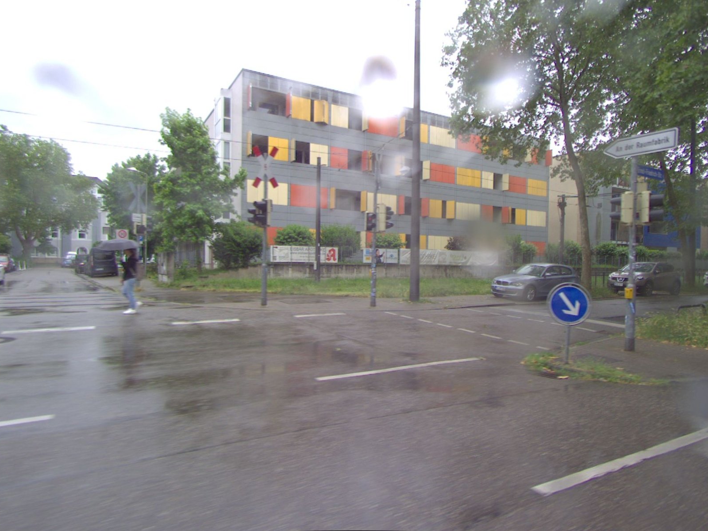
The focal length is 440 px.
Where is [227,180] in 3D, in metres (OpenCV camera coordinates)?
(-6.76, -4.35, 23.43)

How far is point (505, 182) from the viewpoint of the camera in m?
37.9

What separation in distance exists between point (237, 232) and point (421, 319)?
47.8 feet

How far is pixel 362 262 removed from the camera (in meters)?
26.0

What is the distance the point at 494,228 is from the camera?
1499 inches

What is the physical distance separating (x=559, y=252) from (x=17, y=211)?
76.1 metres

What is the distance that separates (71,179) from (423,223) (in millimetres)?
68296

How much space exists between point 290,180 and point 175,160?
7.91m

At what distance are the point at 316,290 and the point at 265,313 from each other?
654 cm

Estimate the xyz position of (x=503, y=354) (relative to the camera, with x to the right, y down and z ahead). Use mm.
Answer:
(2582, 1467, 7475)

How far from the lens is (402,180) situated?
33.1 m

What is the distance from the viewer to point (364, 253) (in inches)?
1023

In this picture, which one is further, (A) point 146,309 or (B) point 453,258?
(B) point 453,258

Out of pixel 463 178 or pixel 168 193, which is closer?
pixel 168 193

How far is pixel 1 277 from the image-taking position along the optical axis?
77.4 ft

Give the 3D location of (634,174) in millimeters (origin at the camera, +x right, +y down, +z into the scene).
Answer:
(5479, -1704, 8460)

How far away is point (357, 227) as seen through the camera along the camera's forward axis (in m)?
31.2

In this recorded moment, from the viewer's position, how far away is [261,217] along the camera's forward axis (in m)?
13.6

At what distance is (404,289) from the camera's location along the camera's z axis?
1770 centimetres

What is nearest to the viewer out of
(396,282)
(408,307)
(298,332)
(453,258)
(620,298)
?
(620,298)

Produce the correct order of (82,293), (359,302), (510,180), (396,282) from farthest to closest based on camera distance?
(510,180) → (396,282) → (82,293) → (359,302)

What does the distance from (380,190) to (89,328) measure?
25177 mm

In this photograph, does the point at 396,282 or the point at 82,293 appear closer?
the point at 82,293
